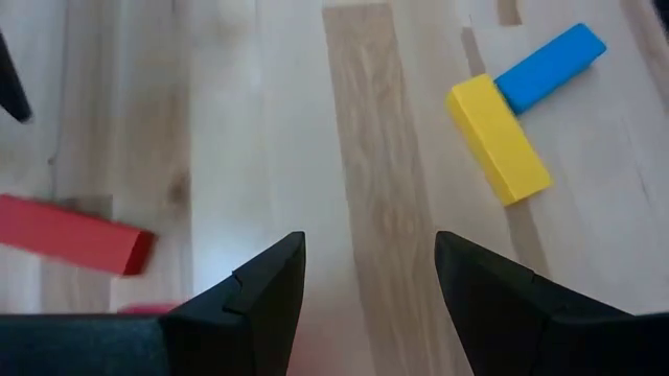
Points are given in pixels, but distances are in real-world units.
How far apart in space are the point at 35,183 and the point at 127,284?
80 mm

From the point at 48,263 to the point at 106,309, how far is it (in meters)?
0.041

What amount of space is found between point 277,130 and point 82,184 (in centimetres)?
11.4

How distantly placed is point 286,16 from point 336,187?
120mm

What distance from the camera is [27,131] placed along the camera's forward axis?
195 millimetres

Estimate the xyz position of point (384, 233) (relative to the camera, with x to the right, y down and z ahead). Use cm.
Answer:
(2.6, 2.4, 18.9)

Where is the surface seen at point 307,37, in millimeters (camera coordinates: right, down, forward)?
(-19, -99, 217)

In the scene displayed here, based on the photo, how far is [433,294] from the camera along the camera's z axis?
0.599ft

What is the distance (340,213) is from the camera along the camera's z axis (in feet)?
0.627

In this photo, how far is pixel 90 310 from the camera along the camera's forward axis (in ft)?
0.570

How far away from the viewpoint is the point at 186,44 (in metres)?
0.213

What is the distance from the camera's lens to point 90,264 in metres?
0.165

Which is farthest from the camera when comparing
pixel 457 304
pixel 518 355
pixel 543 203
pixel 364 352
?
pixel 543 203

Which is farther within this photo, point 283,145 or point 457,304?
point 283,145

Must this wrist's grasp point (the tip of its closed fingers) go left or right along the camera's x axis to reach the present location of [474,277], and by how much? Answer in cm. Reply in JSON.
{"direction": "right", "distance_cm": 2.1}

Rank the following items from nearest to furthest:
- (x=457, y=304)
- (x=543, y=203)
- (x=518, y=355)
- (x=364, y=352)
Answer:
(x=518, y=355) < (x=457, y=304) < (x=364, y=352) < (x=543, y=203)

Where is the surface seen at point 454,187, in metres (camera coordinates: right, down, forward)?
(0.068, -0.002, 0.197)

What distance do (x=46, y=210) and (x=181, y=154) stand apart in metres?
0.070

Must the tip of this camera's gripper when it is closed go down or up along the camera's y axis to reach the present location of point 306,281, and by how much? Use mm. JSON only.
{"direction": "down", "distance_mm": 29}

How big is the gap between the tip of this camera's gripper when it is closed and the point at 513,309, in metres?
0.052

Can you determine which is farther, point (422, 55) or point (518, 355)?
point (422, 55)

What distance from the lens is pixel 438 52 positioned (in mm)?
218

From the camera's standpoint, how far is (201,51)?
21.2 centimetres

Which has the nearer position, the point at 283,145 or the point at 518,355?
the point at 518,355

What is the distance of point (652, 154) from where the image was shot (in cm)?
20.7

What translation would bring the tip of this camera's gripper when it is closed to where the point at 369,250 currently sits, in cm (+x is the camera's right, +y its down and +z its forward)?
(0.7, 1.3, 7.7)

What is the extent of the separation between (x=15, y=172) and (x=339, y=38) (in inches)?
8.08
